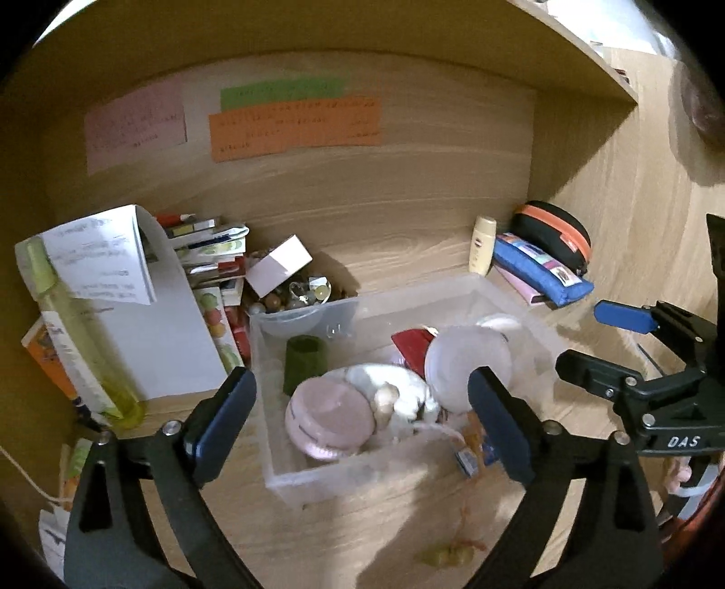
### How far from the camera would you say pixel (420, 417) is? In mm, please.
Roughly 187 millimeters

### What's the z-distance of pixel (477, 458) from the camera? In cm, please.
Roughly 19.2 centimeters

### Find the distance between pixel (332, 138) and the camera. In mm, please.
Roughly 303 millimeters

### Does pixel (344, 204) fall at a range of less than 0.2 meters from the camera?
No

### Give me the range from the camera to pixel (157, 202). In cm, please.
Roughly 25.6 centimeters

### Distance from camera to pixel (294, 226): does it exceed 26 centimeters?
Yes

